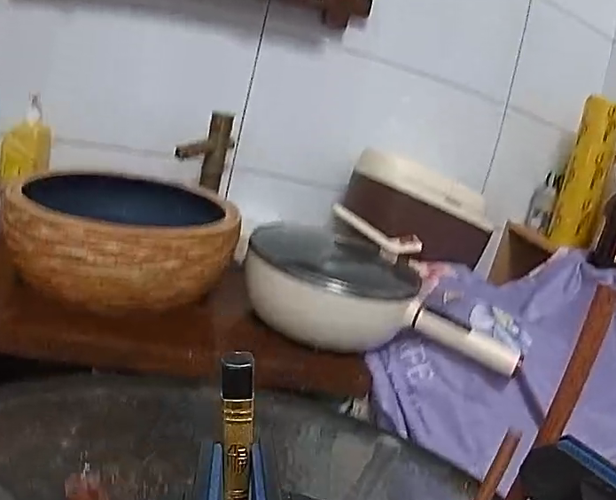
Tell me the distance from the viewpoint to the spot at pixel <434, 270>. 969 millimetres
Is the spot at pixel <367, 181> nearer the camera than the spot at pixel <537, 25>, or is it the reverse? The spot at pixel <367, 181>
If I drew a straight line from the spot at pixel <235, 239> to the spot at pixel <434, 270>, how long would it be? 369 millimetres
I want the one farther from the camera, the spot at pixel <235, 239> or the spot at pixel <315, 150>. The spot at pixel <315, 150>
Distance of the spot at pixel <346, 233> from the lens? 1076 millimetres
